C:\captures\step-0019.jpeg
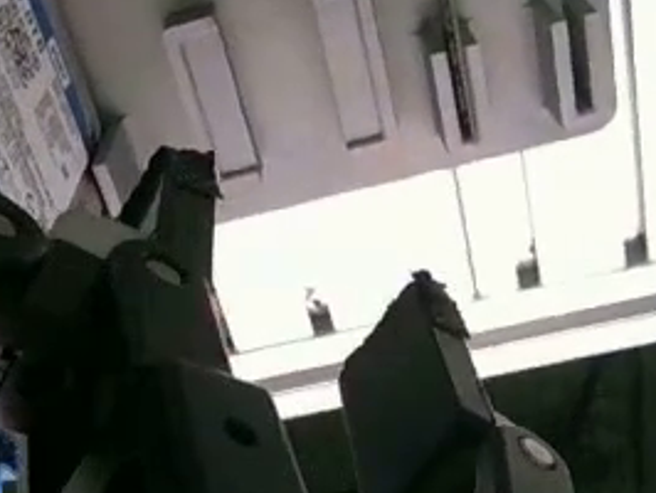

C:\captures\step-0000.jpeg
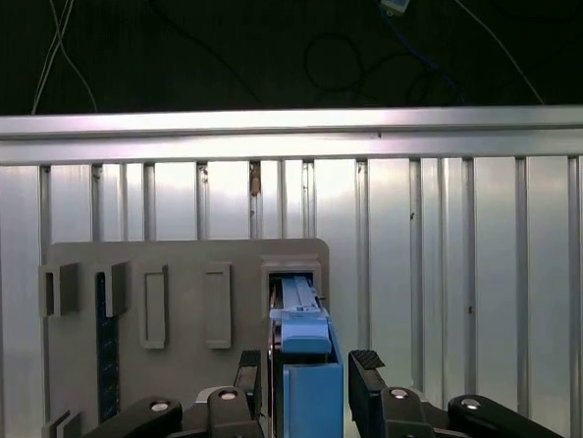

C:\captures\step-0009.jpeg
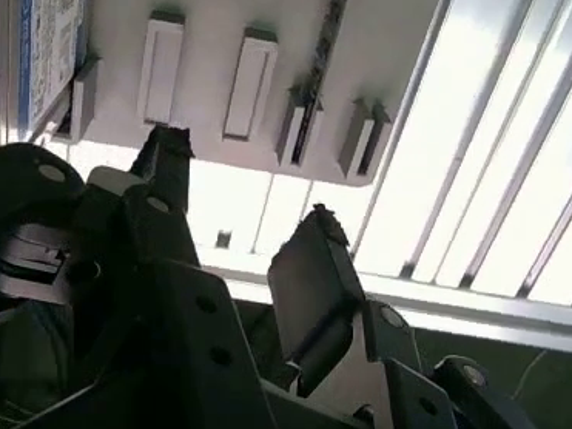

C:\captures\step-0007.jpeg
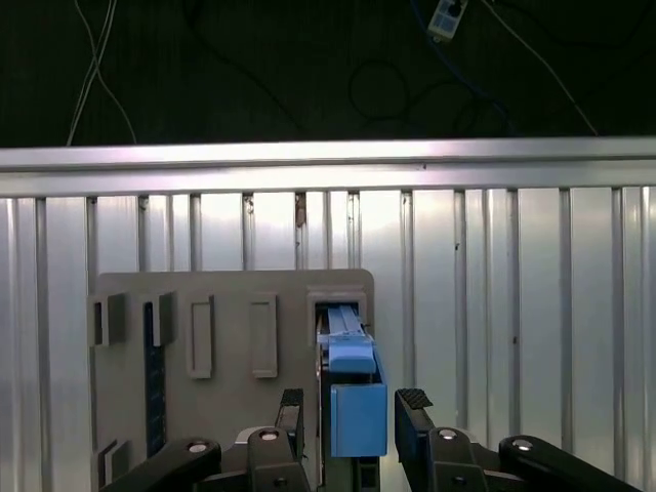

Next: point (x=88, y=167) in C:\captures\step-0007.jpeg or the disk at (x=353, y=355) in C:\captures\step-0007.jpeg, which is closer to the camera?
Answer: The disk at (x=353, y=355) in C:\captures\step-0007.jpeg.
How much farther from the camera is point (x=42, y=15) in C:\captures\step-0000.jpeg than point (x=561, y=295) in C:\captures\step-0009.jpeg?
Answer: 68.9 centimetres.
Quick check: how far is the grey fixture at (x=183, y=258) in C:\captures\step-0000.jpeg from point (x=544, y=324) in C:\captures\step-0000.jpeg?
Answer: 27.5 centimetres.
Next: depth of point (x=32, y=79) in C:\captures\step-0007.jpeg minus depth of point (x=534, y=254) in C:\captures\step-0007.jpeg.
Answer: 83.9 centimetres.
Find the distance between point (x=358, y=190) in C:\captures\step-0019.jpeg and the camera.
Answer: 34.8 centimetres.
